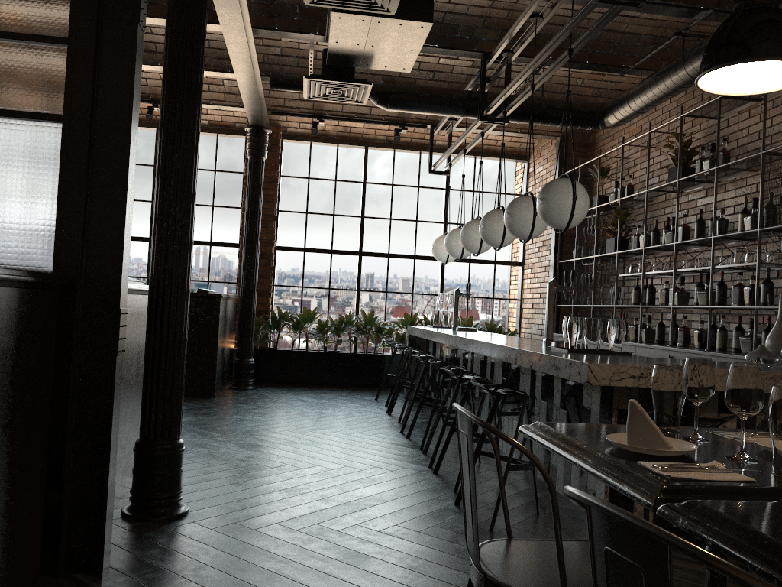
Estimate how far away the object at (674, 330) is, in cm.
633.2
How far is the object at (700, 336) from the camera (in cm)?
589.0
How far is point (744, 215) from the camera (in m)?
5.36
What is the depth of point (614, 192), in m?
7.62
